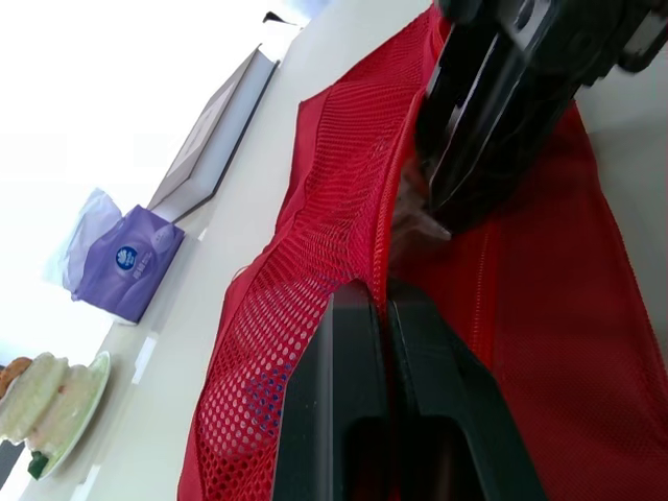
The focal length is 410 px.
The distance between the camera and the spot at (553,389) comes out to 100 mm.
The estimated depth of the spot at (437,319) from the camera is 72 mm.
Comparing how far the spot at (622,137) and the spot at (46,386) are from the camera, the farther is the spot at (46,386).
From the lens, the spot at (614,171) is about 129 mm away.
